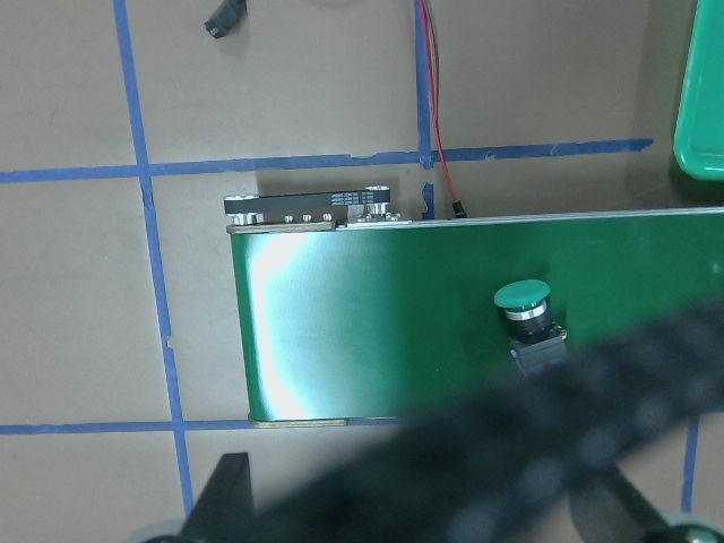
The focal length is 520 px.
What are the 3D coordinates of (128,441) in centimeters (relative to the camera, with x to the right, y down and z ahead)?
(-22.8, 16.2, 50.5)

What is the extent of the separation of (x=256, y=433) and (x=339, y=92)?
320 millimetres

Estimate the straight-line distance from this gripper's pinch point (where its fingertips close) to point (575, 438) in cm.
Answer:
11.4

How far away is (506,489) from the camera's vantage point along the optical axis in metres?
0.203

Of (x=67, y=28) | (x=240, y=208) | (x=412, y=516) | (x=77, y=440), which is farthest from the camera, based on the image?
(x=77, y=440)

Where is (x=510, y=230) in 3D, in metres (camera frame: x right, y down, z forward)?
(0.105, -0.031, 0.378)

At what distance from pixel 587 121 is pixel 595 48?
5.6 centimetres

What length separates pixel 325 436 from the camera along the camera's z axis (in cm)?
49.7

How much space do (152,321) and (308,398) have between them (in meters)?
0.171

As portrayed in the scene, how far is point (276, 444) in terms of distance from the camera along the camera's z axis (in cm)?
50.1

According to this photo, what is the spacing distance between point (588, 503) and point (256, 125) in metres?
0.383

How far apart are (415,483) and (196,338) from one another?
1.092 ft

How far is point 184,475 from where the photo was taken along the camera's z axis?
512 millimetres

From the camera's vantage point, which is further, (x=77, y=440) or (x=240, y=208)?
(x=77, y=440)

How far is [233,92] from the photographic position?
0.430m

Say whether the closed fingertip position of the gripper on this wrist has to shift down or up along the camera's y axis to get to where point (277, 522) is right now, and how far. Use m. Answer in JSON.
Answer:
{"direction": "down", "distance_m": 0.027}

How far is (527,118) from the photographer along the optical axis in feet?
1.403

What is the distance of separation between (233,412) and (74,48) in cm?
34.1

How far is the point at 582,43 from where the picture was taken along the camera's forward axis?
0.414 meters

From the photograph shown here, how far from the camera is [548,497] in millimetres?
216

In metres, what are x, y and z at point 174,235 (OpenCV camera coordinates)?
(-0.166, -0.033, 0.459)

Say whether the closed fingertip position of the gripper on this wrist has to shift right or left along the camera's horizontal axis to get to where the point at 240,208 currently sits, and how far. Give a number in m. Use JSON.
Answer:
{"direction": "left", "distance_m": 0.103}

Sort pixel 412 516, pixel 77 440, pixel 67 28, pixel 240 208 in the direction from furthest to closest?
pixel 77 440, pixel 67 28, pixel 240 208, pixel 412 516

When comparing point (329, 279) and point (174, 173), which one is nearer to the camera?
point (329, 279)

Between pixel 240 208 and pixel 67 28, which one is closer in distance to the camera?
pixel 240 208

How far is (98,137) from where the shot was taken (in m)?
0.442

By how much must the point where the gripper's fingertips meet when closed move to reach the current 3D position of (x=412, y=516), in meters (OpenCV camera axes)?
(0.004, 0.027, 0.022)
